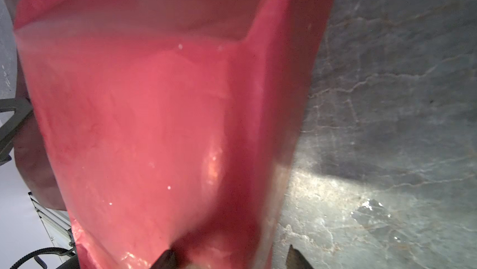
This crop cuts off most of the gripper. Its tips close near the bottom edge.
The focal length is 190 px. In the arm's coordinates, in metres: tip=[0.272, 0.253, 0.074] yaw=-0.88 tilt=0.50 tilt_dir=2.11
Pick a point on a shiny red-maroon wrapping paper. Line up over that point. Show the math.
Shiny red-maroon wrapping paper: at (167, 80)
Spot straight below the gripper: (267, 193)
Error right in the picture ≈ -0.010 m
Error up in the picture ≈ 0.080 m
Picture right, in the arm's axes = (cos(yaw), sin(yaw)) = (cos(-0.88), sin(-0.88)) = (0.637, -0.771)
Picture up, in the arm's axes = (-sin(yaw), cos(yaw)) = (0.771, 0.637)
Move = error right × picture right + error up × picture up = -0.010 × (0.637, -0.771) + 0.080 × (0.771, 0.637) = (0.055, 0.059) m
New position = tip + move = (0.272, 0.253) + (0.055, 0.059) = (0.327, 0.312) m
Length of the move = √(0.055² + 0.059²) = 0.081 m
Already lined up (within 0.02 m)? 0.081 ≥ 0.02, so no
